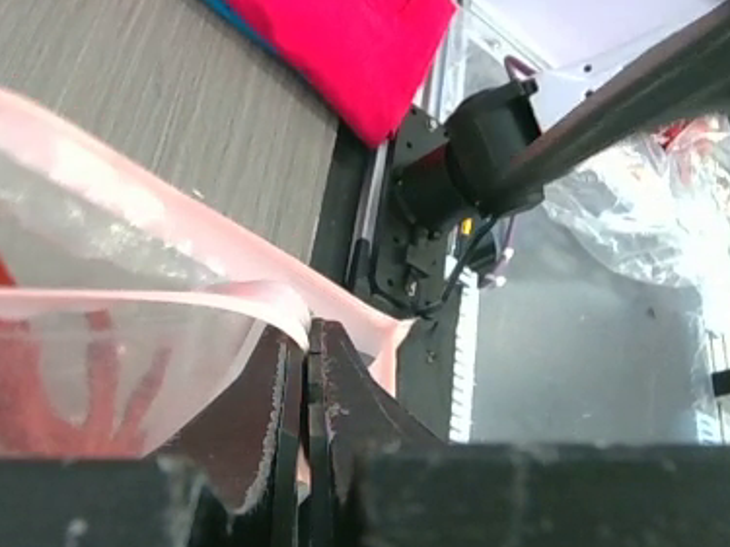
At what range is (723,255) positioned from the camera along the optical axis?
915 millimetres

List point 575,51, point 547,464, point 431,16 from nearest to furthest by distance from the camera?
point 547,464 → point 431,16 → point 575,51

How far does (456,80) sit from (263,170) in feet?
0.947

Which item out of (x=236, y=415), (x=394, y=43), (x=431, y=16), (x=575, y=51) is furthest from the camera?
(x=575, y=51)

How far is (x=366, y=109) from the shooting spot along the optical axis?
2.017 feet

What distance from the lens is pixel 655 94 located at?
0.451 feet

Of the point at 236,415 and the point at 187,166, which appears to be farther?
the point at 187,166

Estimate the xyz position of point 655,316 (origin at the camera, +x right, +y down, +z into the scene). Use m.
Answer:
(0.318, 0.046, 0.858)

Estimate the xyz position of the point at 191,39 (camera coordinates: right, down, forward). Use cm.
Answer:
(-12.7, -17.2, 54.9)

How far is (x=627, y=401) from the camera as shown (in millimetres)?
762

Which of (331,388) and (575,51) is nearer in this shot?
(331,388)

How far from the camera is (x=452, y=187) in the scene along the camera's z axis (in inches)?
22.93

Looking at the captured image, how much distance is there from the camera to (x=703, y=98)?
0.142 meters

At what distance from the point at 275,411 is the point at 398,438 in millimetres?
18

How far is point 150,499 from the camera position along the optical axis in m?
0.033

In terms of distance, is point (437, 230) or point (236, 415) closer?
point (236, 415)

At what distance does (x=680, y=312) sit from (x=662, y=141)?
0.205 meters

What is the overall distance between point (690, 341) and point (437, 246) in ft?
1.373

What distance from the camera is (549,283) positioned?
29.26 inches

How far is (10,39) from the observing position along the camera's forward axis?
45.1 cm

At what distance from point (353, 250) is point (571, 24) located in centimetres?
42.9

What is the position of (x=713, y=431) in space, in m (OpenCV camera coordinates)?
(0.378, 0.171, 0.857)
